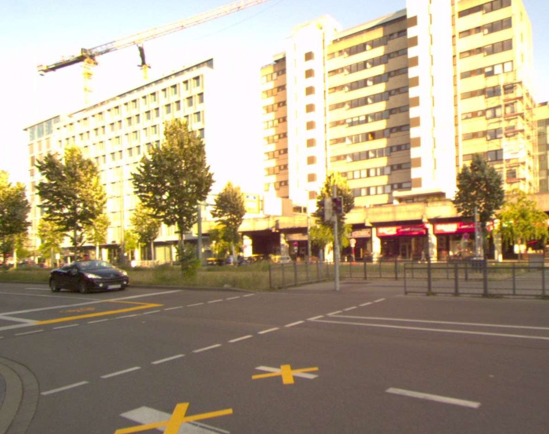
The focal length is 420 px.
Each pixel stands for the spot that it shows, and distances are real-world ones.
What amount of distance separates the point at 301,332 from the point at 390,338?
1.91m

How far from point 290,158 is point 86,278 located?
55.0 meters

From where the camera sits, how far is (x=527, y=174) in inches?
1860

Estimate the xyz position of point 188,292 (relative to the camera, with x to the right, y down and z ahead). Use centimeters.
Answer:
(-317, 302, 1761)

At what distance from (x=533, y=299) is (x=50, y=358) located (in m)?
10.2

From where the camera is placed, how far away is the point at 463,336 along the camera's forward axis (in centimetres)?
673

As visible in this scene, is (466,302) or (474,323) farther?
(466,302)

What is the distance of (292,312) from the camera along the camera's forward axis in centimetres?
1088

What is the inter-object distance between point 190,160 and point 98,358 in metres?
13.0

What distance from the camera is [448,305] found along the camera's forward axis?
32.9ft

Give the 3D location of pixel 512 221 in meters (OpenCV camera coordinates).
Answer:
(23.84, 0.27, 38.47)

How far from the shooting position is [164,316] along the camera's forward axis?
11943 mm

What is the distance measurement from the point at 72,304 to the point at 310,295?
27.1 feet

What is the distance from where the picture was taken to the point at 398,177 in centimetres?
5988

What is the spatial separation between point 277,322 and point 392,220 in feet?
128

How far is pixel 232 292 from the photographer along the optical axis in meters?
15.9

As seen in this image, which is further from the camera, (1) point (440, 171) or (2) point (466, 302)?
(1) point (440, 171)

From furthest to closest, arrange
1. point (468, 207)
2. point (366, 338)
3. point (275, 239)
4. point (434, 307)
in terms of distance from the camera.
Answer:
point (275, 239), point (468, 207), point (434, 307), point (366, 338)

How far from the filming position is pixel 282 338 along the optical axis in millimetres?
7848

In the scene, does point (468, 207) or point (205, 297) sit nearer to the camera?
point (205, 297)

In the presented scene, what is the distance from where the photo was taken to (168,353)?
7.56m

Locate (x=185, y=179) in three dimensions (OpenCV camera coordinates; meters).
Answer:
(-3.62, -1.57, 20.08)

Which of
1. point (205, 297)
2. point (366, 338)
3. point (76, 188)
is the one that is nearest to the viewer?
point (366, 338)
